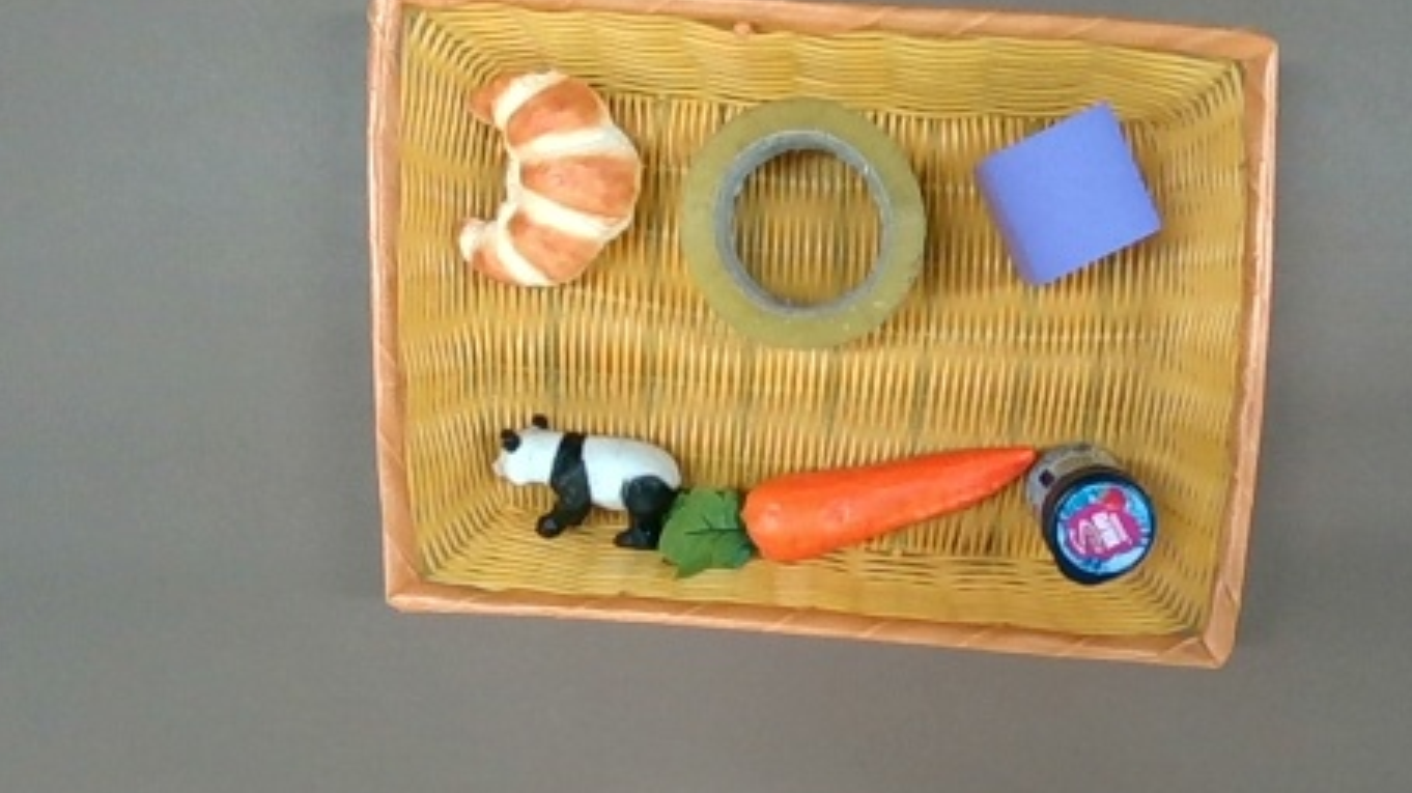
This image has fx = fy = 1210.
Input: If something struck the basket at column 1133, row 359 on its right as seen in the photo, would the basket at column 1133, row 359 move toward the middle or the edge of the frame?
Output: The middle.
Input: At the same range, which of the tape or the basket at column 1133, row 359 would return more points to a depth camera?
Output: The basket.
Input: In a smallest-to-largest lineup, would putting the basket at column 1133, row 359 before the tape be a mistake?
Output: Yes.
